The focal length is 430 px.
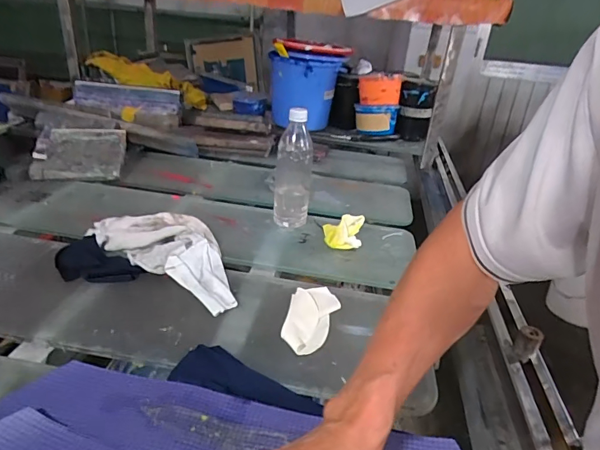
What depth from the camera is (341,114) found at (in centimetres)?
118.8

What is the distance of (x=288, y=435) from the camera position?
1.309 ft

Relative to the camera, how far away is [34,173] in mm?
849

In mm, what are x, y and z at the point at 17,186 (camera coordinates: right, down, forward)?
(-534, -73, 819)

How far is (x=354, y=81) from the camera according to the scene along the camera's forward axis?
117.0cm

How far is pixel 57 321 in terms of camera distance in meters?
0.510

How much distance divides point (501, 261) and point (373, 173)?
726mm

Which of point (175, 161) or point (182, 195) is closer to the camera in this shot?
point (182, 195)

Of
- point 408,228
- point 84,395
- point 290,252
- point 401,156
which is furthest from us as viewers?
point 401,156

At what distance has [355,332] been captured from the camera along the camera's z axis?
1.747ft

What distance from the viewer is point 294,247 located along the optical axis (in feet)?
2.298

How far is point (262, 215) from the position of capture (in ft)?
2.596

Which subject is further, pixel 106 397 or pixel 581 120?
pixel 106 397

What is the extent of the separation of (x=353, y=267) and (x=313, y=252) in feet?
0.228

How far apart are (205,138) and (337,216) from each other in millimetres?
437

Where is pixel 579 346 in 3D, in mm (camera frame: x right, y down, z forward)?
(346, 150, 528)

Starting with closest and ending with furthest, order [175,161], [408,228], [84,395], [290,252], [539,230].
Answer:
[539,230] → [84,395] → [290,252] → [408,228] → [175,161]

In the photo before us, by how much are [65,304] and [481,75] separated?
2115mm

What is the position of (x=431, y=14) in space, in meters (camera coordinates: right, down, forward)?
(0.276, -0.441, 0.898)

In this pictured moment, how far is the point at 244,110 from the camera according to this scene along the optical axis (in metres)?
1.173

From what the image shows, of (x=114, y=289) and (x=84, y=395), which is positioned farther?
(x=114, y=289)

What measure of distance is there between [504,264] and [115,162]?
31.25 inches
